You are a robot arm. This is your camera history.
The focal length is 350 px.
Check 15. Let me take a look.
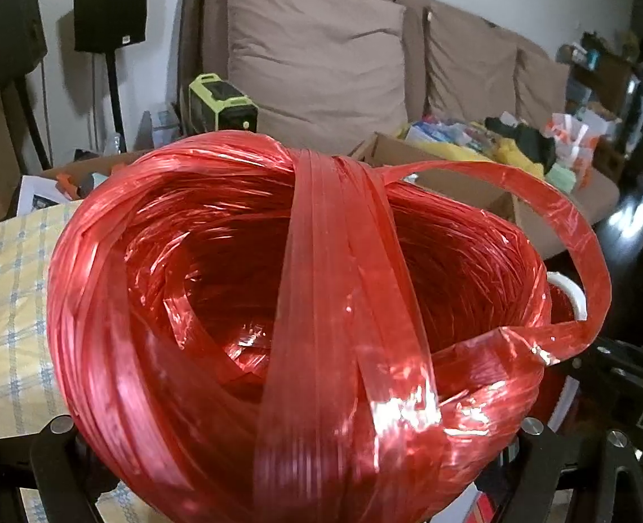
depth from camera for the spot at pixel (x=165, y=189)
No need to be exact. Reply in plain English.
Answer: 7 cm from the camera.
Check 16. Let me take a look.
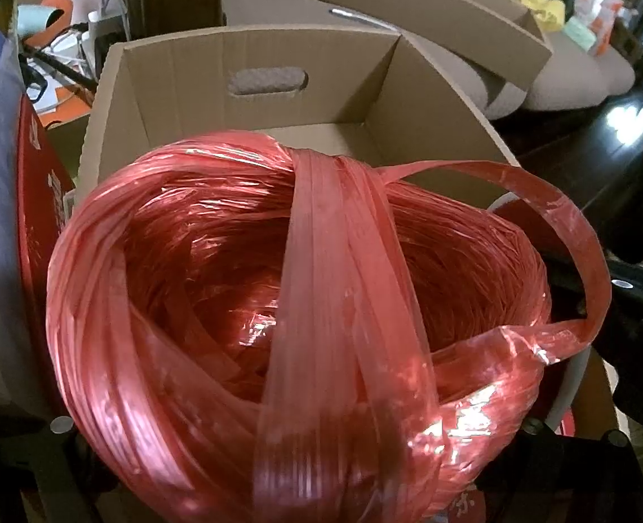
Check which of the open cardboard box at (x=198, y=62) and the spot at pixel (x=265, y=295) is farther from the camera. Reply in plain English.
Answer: The open cardboard box at (x=198, y=62), by depth.
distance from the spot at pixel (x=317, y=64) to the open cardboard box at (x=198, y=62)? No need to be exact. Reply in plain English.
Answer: Looks like 10 cm.
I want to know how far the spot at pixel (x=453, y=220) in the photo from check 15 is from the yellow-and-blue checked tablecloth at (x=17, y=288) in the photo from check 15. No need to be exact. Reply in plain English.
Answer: 33 cm
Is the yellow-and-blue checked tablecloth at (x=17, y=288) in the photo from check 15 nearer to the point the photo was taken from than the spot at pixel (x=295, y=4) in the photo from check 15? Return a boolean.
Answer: true
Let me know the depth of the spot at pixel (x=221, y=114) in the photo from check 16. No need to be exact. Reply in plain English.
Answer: Roughly 28 cm from the viewpoint.
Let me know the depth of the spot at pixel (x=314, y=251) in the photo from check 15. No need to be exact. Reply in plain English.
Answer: 6 cm, roughly.
